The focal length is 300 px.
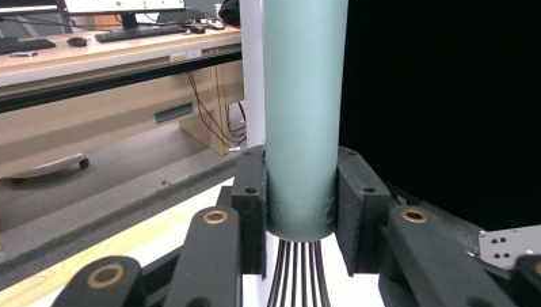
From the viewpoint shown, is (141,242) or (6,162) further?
(6,162)

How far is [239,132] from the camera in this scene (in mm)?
2067

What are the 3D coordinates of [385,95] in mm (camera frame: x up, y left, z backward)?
(146, -291, -745)

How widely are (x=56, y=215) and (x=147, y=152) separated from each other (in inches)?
25.12

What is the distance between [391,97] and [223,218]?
2.464 feet

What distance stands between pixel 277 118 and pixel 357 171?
29mm

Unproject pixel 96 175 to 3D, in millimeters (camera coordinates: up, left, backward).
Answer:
(-134, 1035, -1734)

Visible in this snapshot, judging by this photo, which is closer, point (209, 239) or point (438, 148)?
point (209, 239)

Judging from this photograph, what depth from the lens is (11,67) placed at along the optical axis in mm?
1055

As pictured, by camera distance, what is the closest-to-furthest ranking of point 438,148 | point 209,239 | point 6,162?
point 209,239
point 438,148
point 6,162

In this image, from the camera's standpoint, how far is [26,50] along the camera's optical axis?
1215 mm

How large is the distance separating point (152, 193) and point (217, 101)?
24.99 inches

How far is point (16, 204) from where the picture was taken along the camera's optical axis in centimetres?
152.1

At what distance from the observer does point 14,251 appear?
126.3 cm

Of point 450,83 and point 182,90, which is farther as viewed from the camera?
point 182,90

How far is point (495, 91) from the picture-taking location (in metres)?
0.569

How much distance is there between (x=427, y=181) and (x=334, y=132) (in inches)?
30.35

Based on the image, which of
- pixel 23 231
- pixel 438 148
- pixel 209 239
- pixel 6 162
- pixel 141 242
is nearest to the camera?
pixel 209 239

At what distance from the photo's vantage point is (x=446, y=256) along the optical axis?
5.8cm

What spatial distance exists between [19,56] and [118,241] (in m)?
1.123

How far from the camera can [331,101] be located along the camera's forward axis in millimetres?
86

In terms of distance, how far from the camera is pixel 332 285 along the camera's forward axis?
0.420 meters

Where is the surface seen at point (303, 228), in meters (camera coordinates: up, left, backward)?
(-0.023, -0.010, -0.091)
